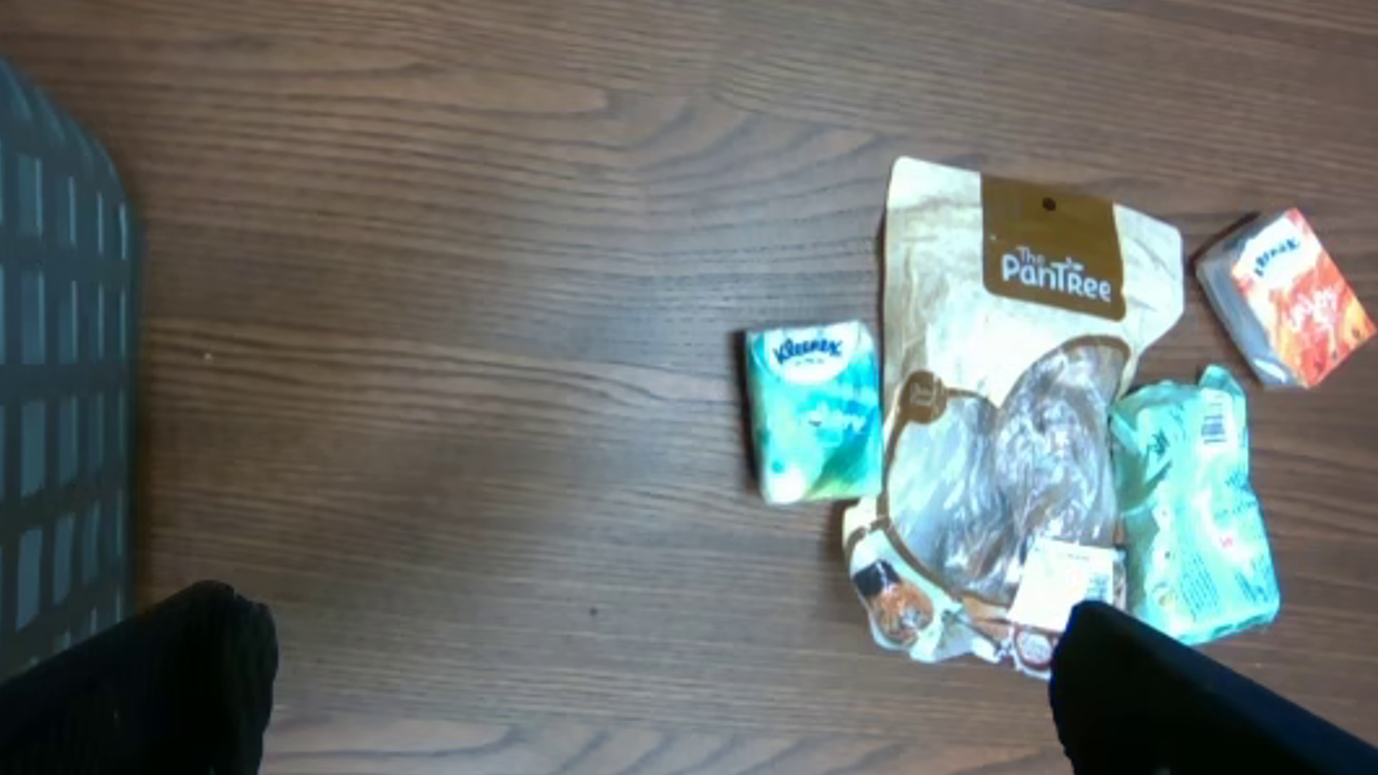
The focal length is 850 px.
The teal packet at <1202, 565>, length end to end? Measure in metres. 0.117 meters
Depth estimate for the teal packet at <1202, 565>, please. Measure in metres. 0.389 meters
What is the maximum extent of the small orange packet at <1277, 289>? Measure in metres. 0.081 meters
